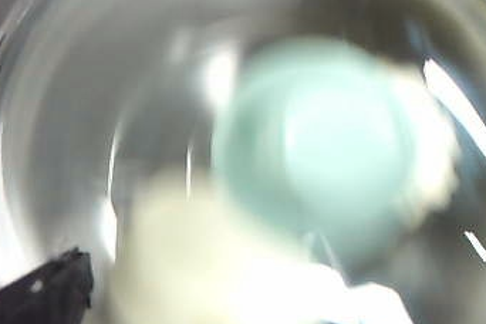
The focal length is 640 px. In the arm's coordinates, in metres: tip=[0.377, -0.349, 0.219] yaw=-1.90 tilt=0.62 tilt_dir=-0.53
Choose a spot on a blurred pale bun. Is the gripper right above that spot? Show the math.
Blurred pale bun: at (199, 296)
Spot straight below the gripper: (302, 268)
Offset right in the image ≈ -0.029 m
Offset up in the image ≈ -0.007 m
Image right, in the arm's axes = (cos(yaw), sin(yaw)) = (cos(-1.90), sin(-1.90)) = (-0.323, -0.946)
Image up, in the arm's axes = (-sin(yaw), cos(yaw)) = (0.946, -0.323)
Move = offset right × image right + offset up × image up = -0.029 × (-0.323, -0.946) + (-0.007) × (0.946, -0.323) = (0.003, 0.030) m
Target = tip + move = (0.377, -0.349) + (0.003, 0.030) = (0.380, -0.319) m
Distance to move = √(0.003² + 0.030²) = 0.030 m
Lined up (within 0.02 m)? 0.030 ≥ 0.02, so no
